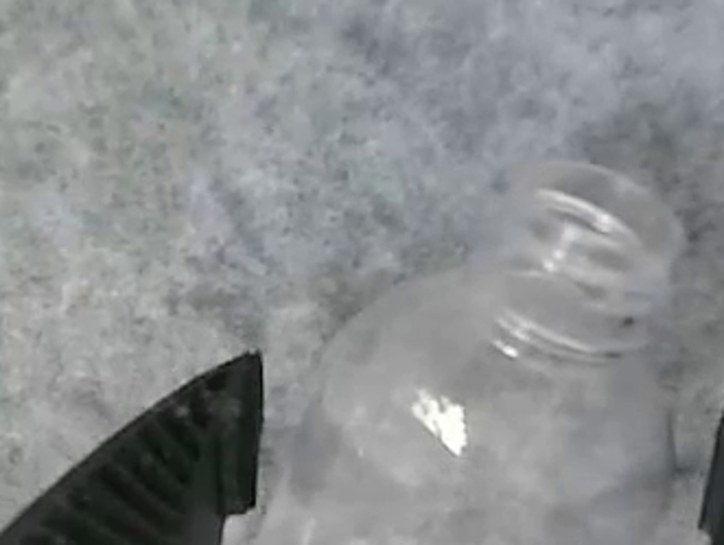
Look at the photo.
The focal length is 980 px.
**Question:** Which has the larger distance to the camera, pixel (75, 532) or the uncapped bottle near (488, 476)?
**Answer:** The uncapped bottle near (488, 476)

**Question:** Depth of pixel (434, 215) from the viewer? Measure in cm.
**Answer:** Approximately 12.3 cm

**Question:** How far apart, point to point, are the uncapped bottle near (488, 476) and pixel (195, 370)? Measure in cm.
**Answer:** Approximately 4.3 cm

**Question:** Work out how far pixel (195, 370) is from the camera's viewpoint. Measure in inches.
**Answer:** Approximately 5.4 in

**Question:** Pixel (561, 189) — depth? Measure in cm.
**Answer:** Approximately 11.9 cm

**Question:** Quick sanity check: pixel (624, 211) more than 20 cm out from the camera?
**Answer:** No

